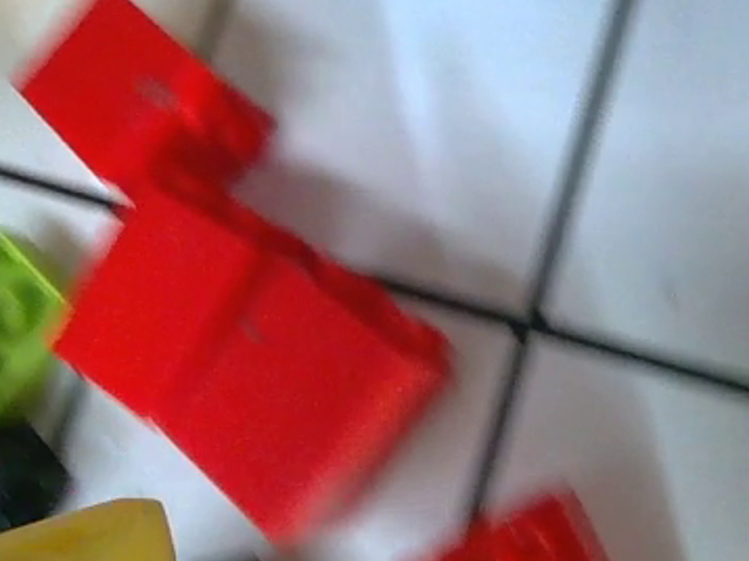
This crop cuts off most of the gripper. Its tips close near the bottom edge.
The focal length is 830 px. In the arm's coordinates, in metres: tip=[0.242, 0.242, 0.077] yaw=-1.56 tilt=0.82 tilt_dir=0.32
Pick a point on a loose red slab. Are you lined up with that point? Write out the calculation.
Loose red slab: at (247, 342)
Spot straight below the gripper: (549, 524)
Offset right in the picture: about -0.050 m
Offset up in the picture: about 0.031 m
Picture right, in the arm's axes = (cos(yaw), sin(yaw)) = (cos(-1.56), sin(-1.56)) = (0.011, -1.000)
Picture up, in the arm's axes = (-sin(yaw), cos(yaw)) = (1.000, 0.011)
Move = offset right * picture right + offset up * picture up = -0.050 * (0.011, -1.000) + 0.031 * (1.000, 0.011) = (0.030, 0.050) m
Target = tip + move = (0.242, 0.242) + (0.030, 0.050) = (0.272, 0.292) m
Distance to move = sqrt(0.030^2 + 0.050^2) = 0.058 m
Lined up (within 0.02 m)? 0.058 >= 0.02, so no
